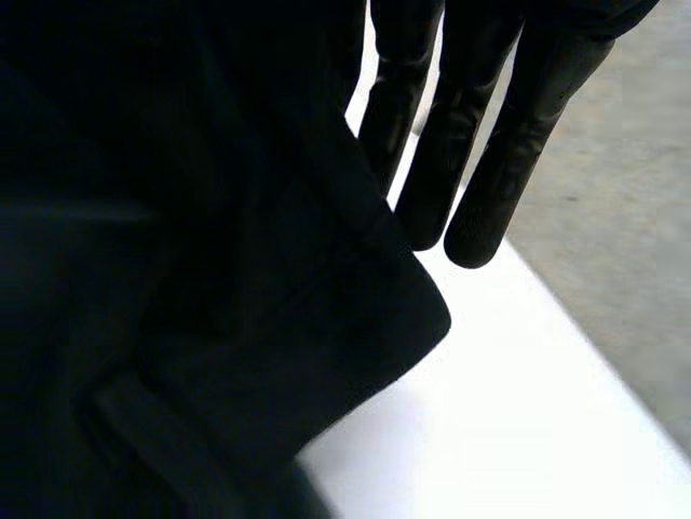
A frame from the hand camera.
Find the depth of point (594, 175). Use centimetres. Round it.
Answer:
Roughly 55 centimetres from the viewpoint.
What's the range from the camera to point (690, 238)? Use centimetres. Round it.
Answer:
Point (690, 238) sits about 45 centimetres away.
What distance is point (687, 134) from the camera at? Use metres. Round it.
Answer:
It's about 0.48 metres away.
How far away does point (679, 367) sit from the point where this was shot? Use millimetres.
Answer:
Somewhere near 429 millimetres.
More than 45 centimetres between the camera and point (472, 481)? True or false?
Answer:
False
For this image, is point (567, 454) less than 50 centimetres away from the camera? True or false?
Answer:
True
